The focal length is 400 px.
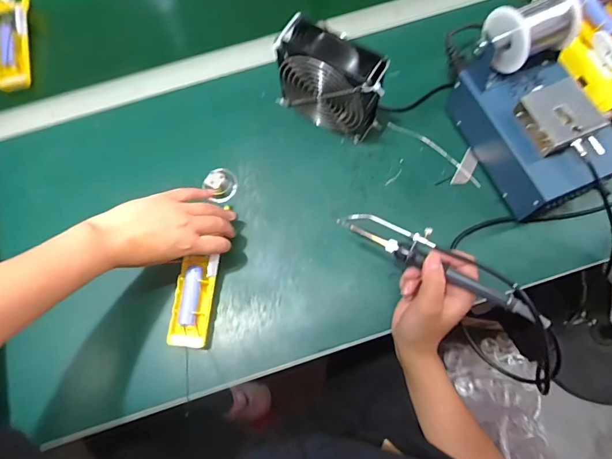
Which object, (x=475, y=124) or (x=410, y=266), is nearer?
(x=410, y=266)

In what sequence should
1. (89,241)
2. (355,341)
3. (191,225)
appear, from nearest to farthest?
(89,241), (191,225), (355,341)

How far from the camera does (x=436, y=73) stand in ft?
1.725

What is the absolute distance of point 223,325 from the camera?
45.6 cm

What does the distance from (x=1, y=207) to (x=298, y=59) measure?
0.419 m

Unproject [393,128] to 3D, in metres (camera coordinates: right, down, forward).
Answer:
(0.115, -0.132, 0.520)

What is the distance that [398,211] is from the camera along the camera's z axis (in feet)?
1.593

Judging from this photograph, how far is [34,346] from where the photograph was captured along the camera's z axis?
0.452 meters

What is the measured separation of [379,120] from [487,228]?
193mm

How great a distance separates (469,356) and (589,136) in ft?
2.231

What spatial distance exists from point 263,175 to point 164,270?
0.187 m

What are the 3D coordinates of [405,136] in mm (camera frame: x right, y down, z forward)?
(130, -120, 518)

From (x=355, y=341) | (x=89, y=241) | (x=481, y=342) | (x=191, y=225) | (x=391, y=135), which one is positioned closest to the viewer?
(x=89, y=241)

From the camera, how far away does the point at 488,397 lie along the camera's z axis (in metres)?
0.930

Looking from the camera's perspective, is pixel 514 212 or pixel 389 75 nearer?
pixel 514 212

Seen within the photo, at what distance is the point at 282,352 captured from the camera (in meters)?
0.444

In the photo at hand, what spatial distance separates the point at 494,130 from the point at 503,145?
0.065 ft

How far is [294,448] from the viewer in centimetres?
37.7

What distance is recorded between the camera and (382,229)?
1.351 feet

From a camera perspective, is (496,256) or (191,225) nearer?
(191,225)

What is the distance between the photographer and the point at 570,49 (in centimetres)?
49.5

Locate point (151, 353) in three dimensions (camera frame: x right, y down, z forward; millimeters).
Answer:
(-175, 141, 453)

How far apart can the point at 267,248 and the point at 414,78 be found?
0.301 m
